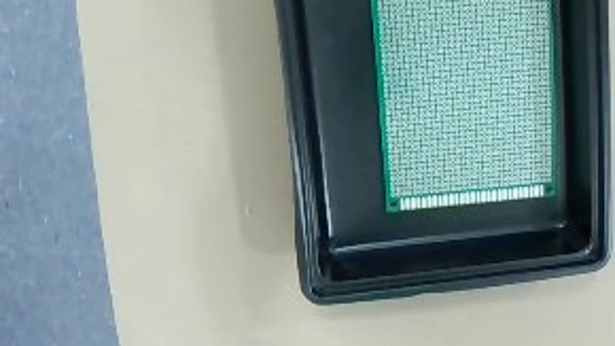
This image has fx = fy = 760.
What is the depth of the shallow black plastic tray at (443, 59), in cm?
31.3
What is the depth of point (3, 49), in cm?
118.6
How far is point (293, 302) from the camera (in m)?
0.363
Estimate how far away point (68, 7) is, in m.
1.164
